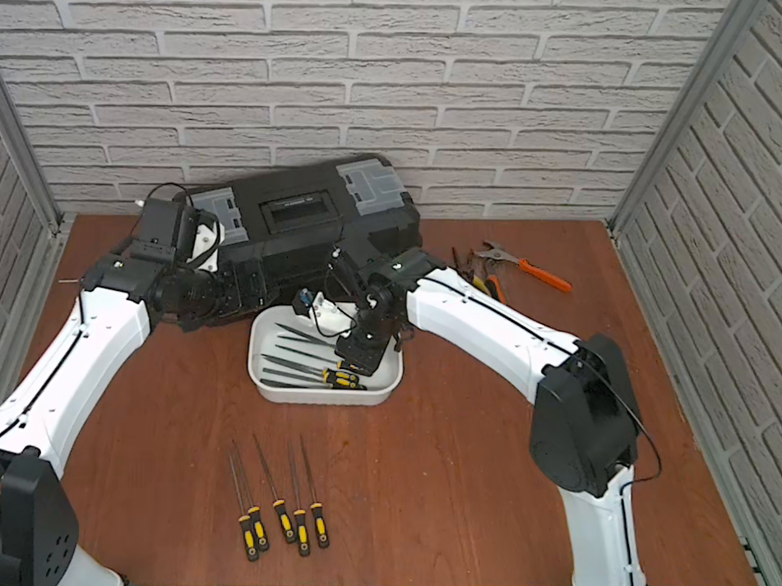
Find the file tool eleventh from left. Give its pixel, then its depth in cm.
(336, 382), 97.0 cm
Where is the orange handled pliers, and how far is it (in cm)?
(491, 254), 116.6 cm
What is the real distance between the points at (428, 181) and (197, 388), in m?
0.60
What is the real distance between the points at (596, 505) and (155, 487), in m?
0.60
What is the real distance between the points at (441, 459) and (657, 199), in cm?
68.3
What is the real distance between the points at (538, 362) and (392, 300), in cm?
18.1
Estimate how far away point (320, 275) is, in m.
1.01
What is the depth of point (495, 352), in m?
0.59
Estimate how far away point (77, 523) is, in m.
0.49
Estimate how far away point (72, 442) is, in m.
0.50
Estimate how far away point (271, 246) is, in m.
0.96
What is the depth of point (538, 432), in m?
0.56
